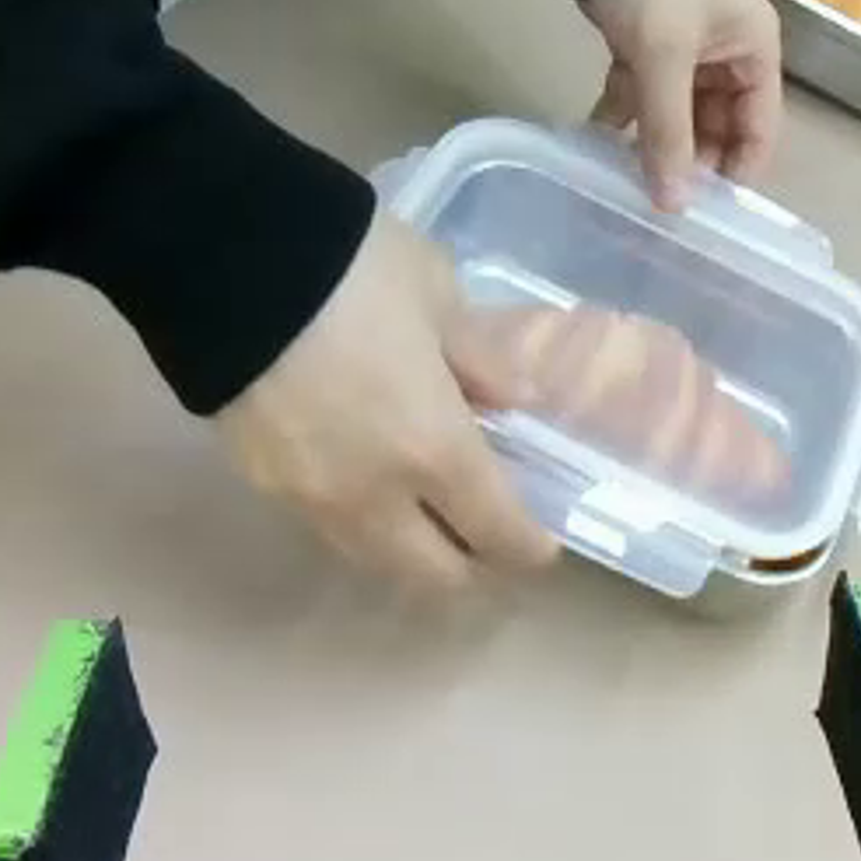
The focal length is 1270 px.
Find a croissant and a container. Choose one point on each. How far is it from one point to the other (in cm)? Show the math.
Croissant: pixel (614, 379), depth ≈ 45.4 cm
Container: pixel (544, 222), depth ≈ 49.8 cm
Difference across the image ≈ 6.2 cm
Depth difference = 49.8 − 45.4 = 4.4 cm
Total distance = √(difference across the image² + depth difference²) = √(6.2² + 4.4²) = 7.6 cm
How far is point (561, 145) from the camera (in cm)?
49.8
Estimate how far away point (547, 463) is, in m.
0.42
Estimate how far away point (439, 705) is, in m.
0.41
